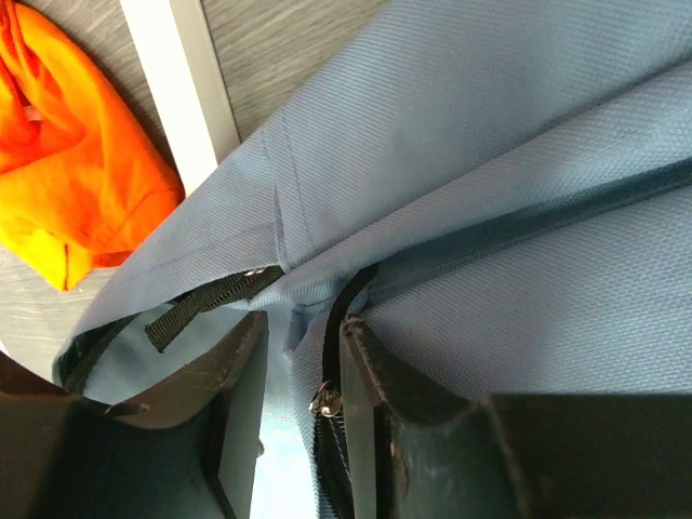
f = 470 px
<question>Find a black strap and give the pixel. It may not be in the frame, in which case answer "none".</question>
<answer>(x=204, y=304)</answer>
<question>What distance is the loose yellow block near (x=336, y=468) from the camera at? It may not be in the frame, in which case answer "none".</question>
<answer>none</answer>
